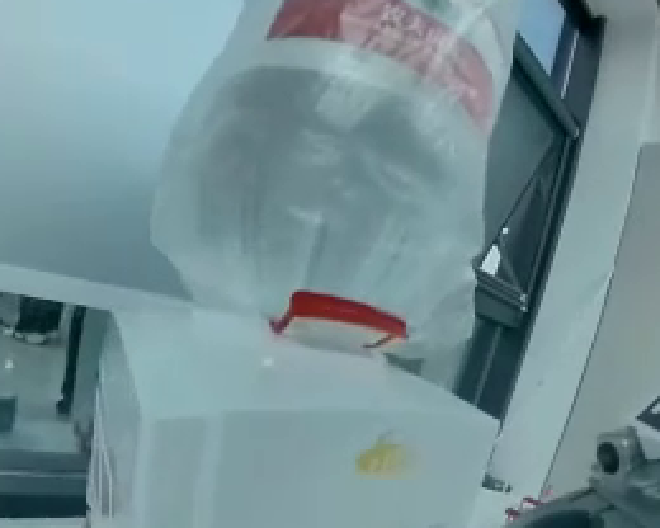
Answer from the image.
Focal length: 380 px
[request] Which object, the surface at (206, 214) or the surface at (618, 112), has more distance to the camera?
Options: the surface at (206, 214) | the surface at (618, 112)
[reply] the surface at (618, 112)
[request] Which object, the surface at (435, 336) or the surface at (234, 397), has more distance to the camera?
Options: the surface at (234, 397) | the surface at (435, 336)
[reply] the surface at (435, 336)
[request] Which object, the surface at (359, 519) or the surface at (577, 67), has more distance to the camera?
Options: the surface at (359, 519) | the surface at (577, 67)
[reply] the surface at (577, 67)
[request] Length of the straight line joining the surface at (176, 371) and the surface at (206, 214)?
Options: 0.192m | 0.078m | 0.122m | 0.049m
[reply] 0.122m
